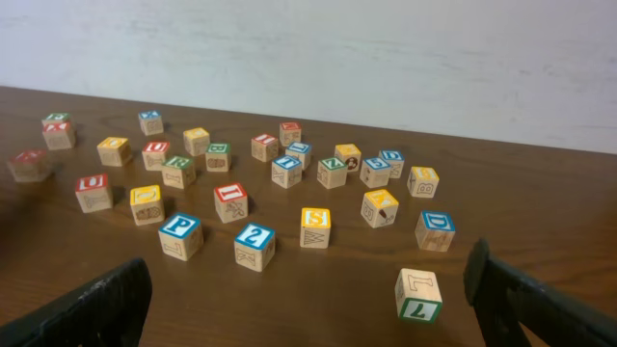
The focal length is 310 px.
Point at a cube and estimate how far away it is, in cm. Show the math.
Position in the image: (416, 288)
Edge pixels: (415, 320), (421, 271)
Size in pixels = sqrt((421 - 415)^2 + (320 - 271)^2) = 49 px
Physical size ≈ 4.1 cm
Distance from the camera = focal length * physical size / size in pixels = 310 * 4.1 / 49 = 25.9 cm
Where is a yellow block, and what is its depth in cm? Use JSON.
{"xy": [145, 194], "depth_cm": 34.0}
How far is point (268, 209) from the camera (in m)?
0.38
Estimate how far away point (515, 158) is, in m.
0.54
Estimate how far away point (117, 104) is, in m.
0.63
